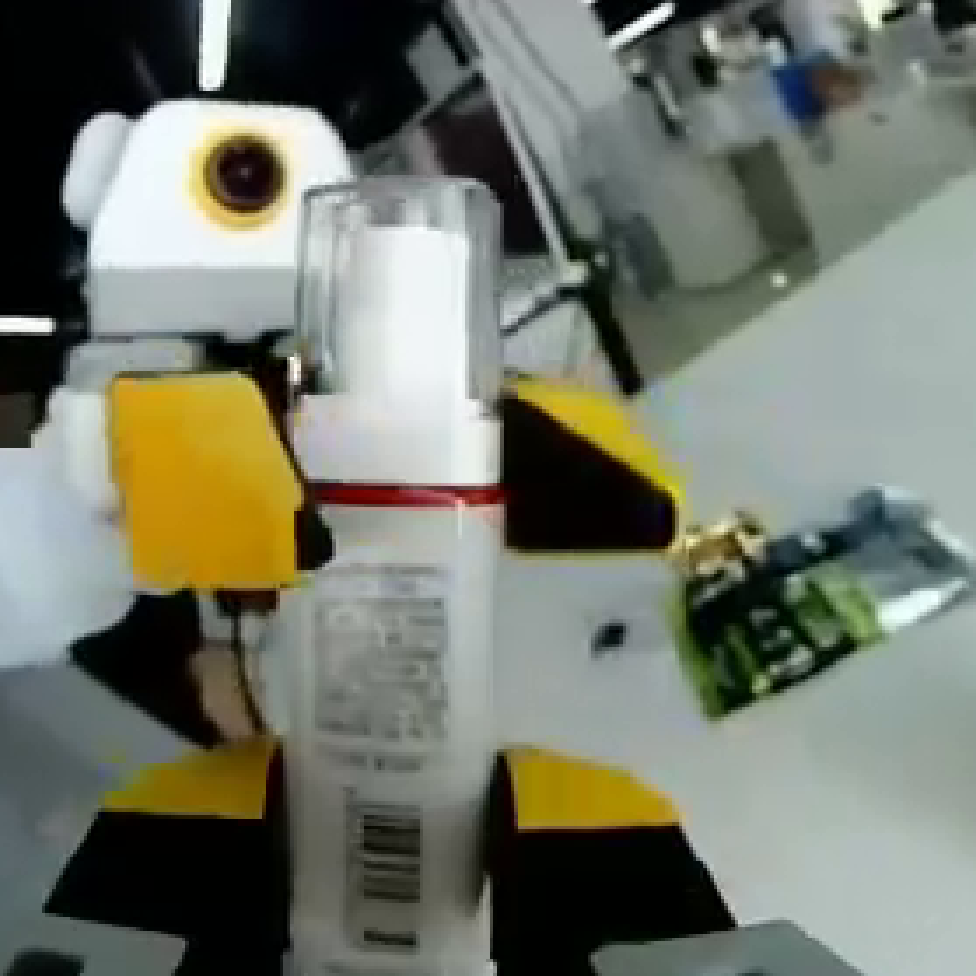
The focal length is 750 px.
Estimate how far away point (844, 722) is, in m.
0.246
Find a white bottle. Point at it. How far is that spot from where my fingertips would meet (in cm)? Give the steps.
Where the fingertips would meet: at (458, 710), depth ~ 12.8 cm
White bottle: at (393, 739), depth ~ 9.1 cm
Ahead = object depth - fingertip depth = 9.1 - 12.8 = -3.7 cm
Right of the fingertips ~ -1.2 cm
Down from the fingertips ~ -1.1 cm
Total distance = sqrt(ahead**2 + right**2 + down**2) = sqrt((-3.7)**2 + (-1.2)**2 + (-1.1)**2) = 4.0 cm
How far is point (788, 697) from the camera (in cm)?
27.7
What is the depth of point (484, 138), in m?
0.772
